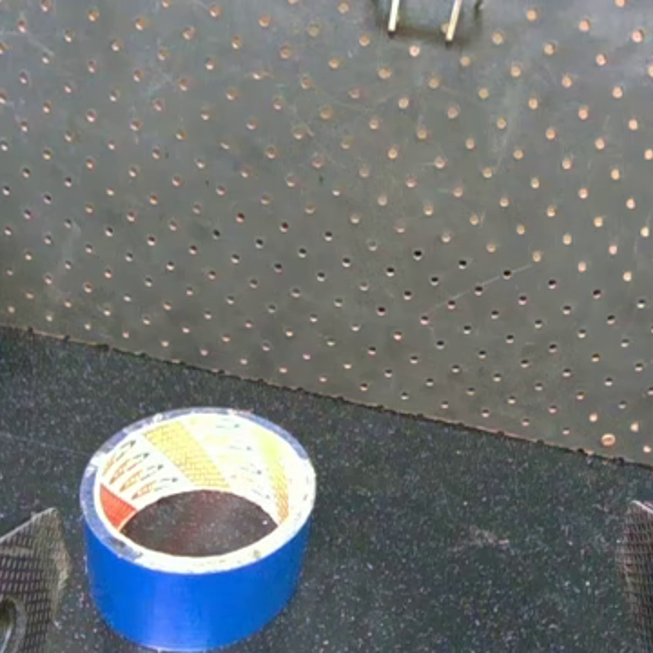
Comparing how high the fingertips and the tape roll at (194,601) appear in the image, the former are higher.
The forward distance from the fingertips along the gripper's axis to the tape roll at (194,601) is 66 mm.
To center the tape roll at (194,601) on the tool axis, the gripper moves 55 mm left and 111 mm down.
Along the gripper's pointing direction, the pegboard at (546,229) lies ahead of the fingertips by 235 mm.
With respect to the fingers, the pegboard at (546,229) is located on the right.
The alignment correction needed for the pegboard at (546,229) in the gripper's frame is 104 mm right and 28 mm down.
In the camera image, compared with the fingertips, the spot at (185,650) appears lower.
